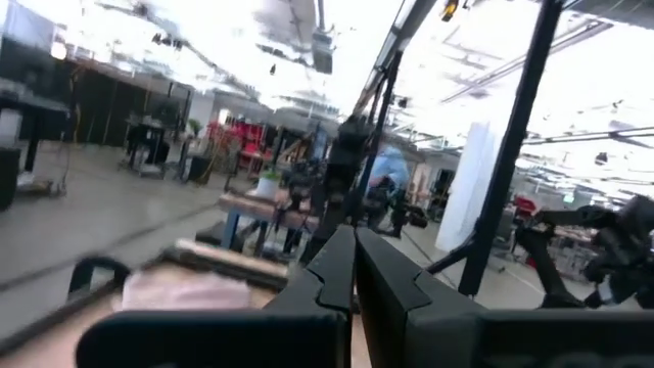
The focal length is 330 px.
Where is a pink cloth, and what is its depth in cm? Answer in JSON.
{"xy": [202, 290], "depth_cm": 65.9}
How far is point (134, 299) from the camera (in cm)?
57.9
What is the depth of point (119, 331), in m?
0.035
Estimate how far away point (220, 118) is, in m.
5.345
